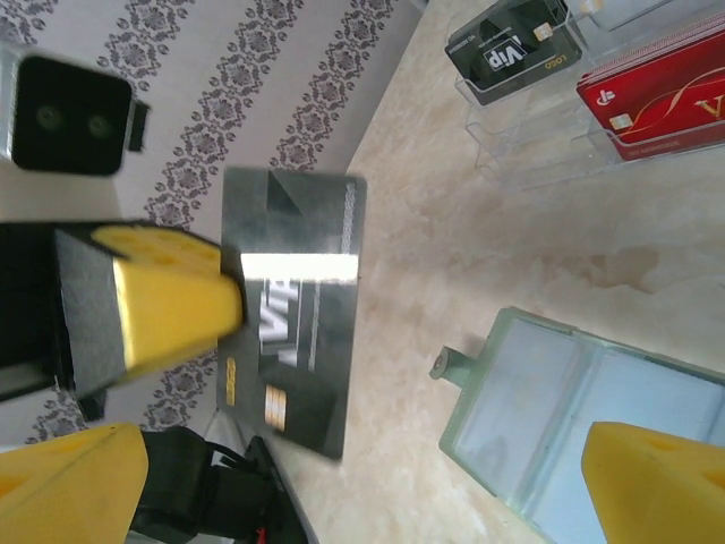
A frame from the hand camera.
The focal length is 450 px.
- To make the black credit card at (292, 305) as far from the camera as the red credit card at (663, 84), which way would the black credit card at (292, 305) need to move, away from the camera or toward the camera?
- Away from the camera.
- Should the gripper head right in the camera's view if it wants to get sideways closer to the red credit card at (663, 84)?
- Yes.
- With depth measured from the camera, does `depth(the red credit card at (663, 84)) < depth(the black credit card at (292, 305))` hold?
- No.
- Quick one, camera's view: which side of the red credit card at (663, 84) is closer to the gripper, right or left?
- Left.
